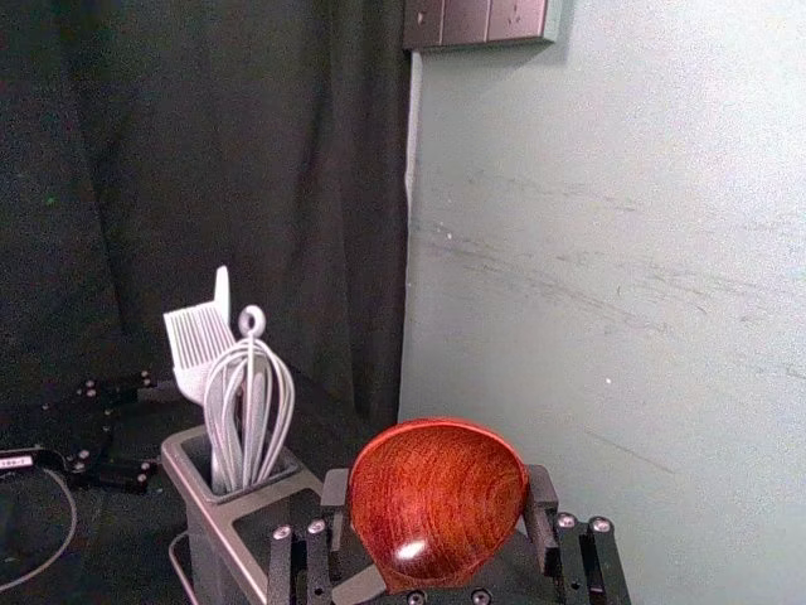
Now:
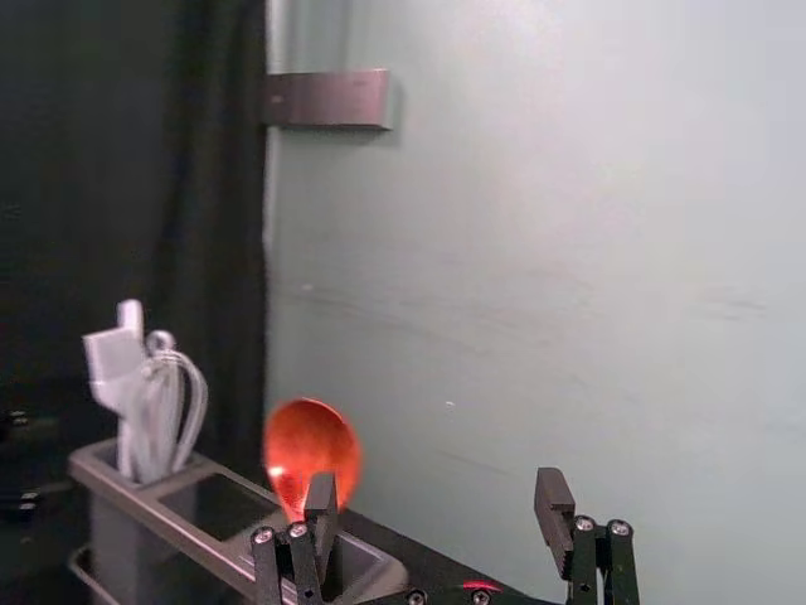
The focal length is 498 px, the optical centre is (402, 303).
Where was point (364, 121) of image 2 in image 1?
[521, 34]
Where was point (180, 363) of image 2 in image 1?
[265, 354]
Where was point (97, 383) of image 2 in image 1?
[176, 370]
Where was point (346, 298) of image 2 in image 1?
[492, 249]
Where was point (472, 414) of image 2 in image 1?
[637, 397]
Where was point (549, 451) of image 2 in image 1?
[741, 458]
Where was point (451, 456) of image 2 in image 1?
[606, 442]
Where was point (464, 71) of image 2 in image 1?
out of view
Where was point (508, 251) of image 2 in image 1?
[706, 197]
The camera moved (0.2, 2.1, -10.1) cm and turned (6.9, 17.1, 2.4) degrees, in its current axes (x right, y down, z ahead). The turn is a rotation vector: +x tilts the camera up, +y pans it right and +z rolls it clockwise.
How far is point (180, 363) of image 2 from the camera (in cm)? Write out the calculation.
Same point in image 1: (265, 354)
Lens distortion: small
With the camera's turn undone = (265, 354) rotated by (-6.9, -17.1, -2.4) degrees = (83, 438)
Parallax in x = 83 - 180 = -97 px
Pixels from centre = 83 - 402 = -319 px
Depth = (focal length * move right - pixels from centre * move ahead) / parallax = (498 * 0.2 - (-319) * (-10.1)) / (-97) = (99.6 - 3221.9) / (-97) = -3122.3 / (-97) = 32.2 cm
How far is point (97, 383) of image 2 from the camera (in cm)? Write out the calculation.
Same point in image 1: (176, 370)
Lens distortion: small
With the camera's turn undone = (176, 370) rotated by (-6.9, -17.1, -2.4) degrees = (-44, 470)
Parallax in x = -44 - 97 = -141 px
Pixels from centre = -44 - 402 = -446 px
Depth = (focal length * move right - pixels from centre * move ahead) / parallax = (498 * 0.2 - (-446) * (-10.1)) / (-141) = (99.6 - 4504.6) / (-141) = -4405 / (-141) = 31.2 cm
